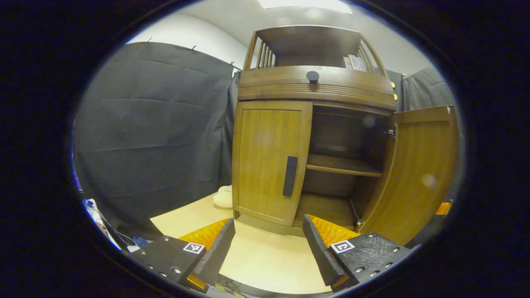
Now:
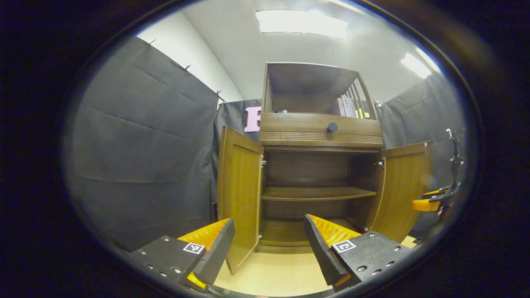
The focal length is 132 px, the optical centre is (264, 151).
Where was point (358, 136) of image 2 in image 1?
moved
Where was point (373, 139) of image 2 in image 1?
moved
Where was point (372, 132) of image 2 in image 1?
moved
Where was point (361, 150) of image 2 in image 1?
moved
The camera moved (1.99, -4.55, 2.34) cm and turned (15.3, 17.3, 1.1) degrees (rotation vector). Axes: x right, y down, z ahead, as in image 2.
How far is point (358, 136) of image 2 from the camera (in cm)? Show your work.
Match in image 1: it moved, so can't triangulate
Estimated depth: about 30.6 cm
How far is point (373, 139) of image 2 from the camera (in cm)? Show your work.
Match in image 1: it moved, so can't triangulate
Estimated depth: about 29.4 cm
